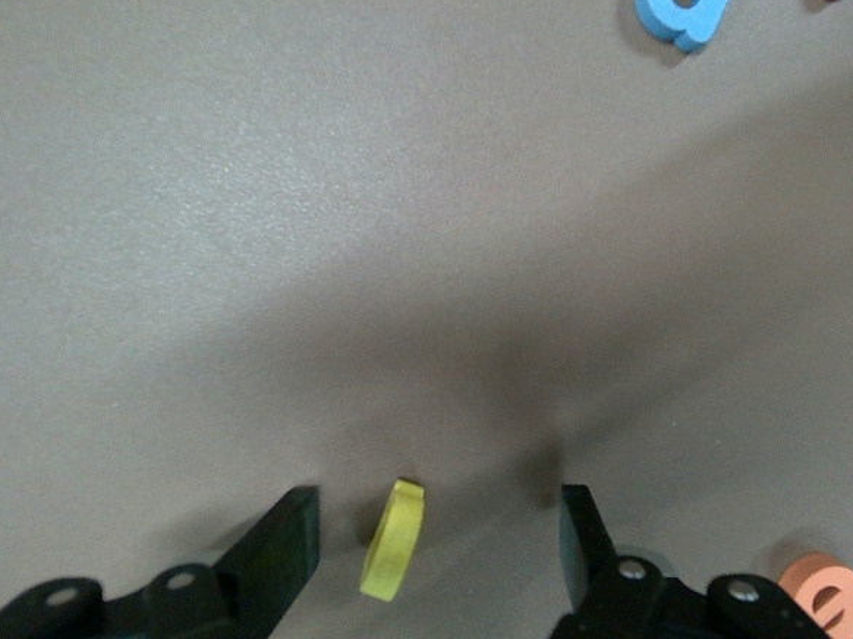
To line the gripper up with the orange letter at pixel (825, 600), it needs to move 0.117 m to the right.
